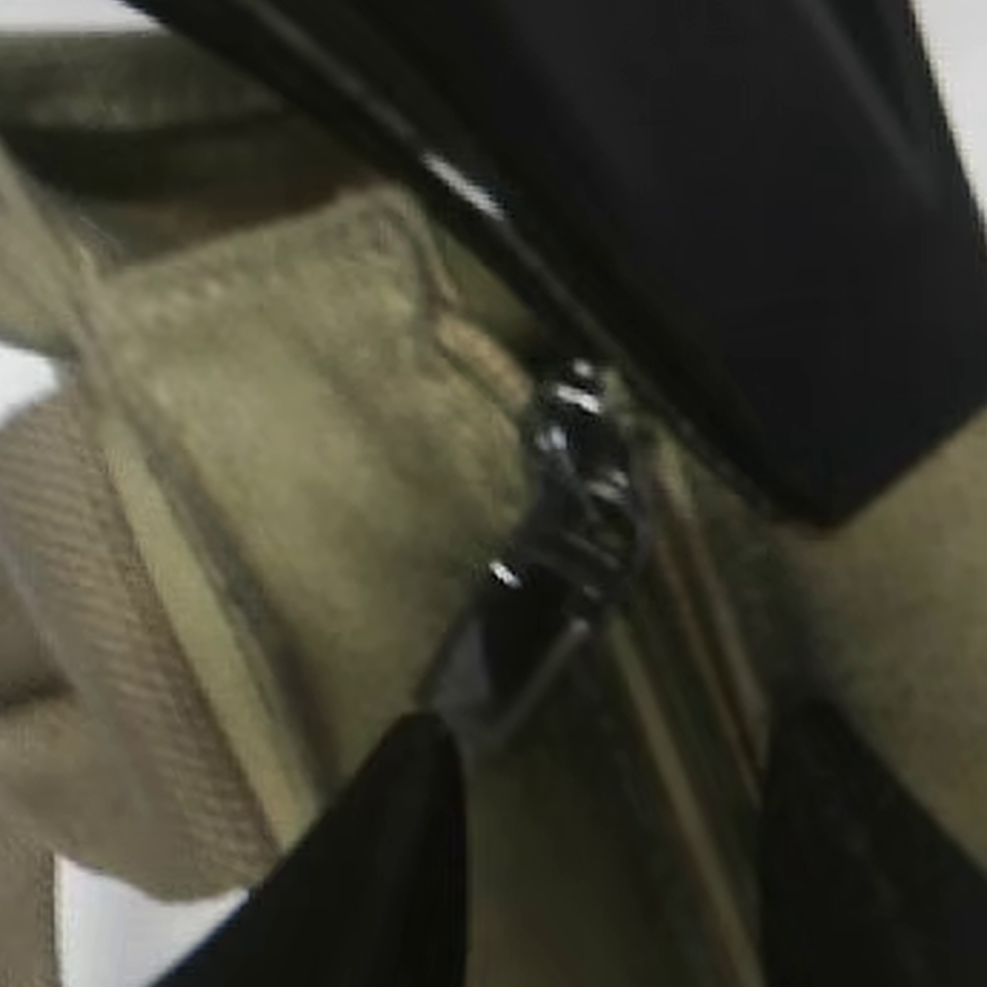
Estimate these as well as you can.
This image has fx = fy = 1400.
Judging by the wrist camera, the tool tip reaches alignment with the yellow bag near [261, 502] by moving up.
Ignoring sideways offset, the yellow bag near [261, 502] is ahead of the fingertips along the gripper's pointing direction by 0.022 m.
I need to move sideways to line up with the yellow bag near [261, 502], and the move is 0.033 m to the left.
